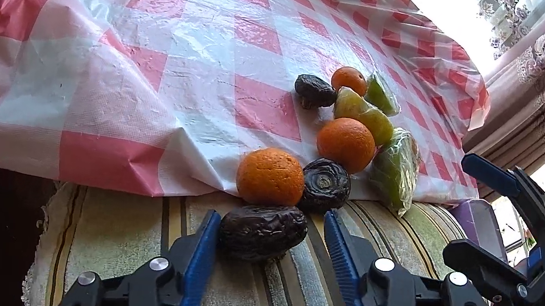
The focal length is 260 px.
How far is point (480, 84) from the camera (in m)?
0.486
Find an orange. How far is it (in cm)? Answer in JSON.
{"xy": [269, 176], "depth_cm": 13.3}
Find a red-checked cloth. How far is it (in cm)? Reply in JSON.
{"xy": [143, 50], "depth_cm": 16.2}
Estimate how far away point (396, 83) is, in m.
0.456
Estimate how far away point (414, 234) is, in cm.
18.3
